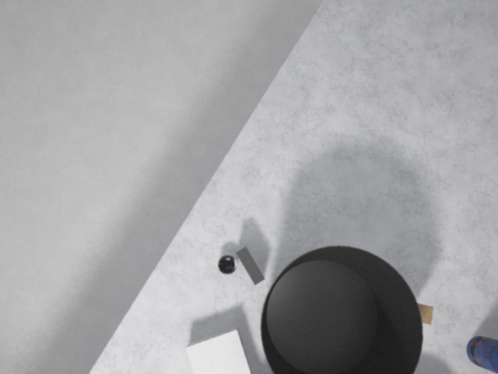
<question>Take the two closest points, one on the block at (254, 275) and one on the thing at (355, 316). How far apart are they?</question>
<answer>about 2 cm</answer>
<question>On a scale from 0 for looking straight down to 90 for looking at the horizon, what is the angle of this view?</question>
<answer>about 12 degrees</answer>
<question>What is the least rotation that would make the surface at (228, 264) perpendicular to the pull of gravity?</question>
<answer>about 1 degree</answer>
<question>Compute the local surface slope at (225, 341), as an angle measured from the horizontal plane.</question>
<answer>about 0 degrees</answer>
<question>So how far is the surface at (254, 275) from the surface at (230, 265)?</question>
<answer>about 8 cm</answer>
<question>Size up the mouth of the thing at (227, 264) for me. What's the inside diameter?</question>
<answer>about 3 cm</answer>
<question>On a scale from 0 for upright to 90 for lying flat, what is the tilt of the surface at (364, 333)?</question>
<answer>about 90 degrees</answer>
